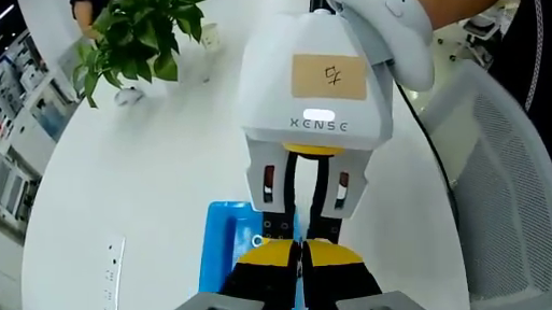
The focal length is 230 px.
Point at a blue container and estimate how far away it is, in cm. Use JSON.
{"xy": [232, 222], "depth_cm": 31.8}
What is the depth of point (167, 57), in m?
0.423
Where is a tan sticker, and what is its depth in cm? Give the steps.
Pixel: (319, 76)
Edges: (293, 75), (365, 78)
Apparent span = sqrt((365 - 293)^2 + (78 - 75)^2) = 72 px
Real span: about 2.4 cm
Distance from the camera = focal length * real span / apparent span = 230 * 2.4 / 72 = 7.7 cm
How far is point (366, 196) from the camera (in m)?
0.331
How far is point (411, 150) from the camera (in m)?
0.373
